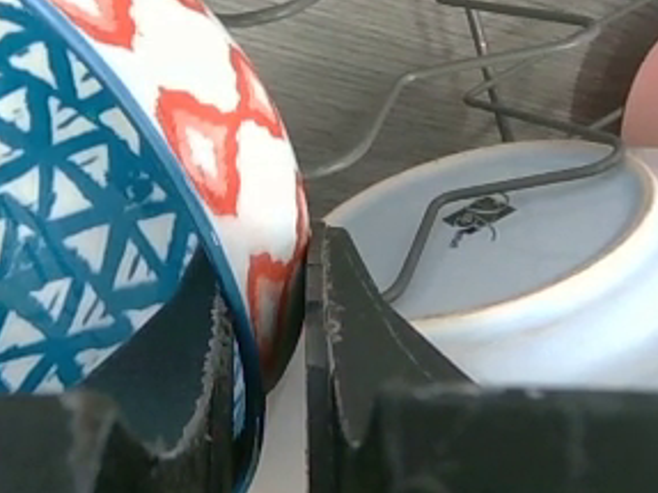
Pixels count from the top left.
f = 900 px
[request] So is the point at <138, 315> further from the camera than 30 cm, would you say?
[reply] no
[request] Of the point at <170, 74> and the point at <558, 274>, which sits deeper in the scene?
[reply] the point at <558, 274>
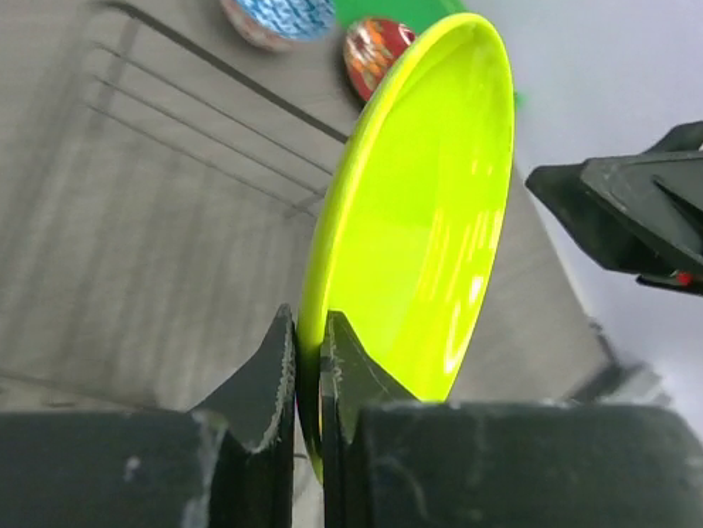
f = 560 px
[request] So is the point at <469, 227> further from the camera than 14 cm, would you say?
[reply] yes
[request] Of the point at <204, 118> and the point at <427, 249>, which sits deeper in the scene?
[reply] the point at <204, 118>
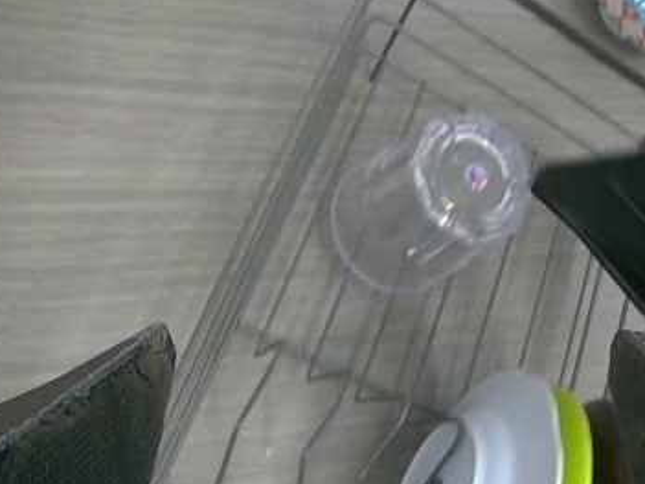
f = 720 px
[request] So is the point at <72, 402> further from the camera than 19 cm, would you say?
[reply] no
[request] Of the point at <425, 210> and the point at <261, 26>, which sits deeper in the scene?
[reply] the point at <261, 26>
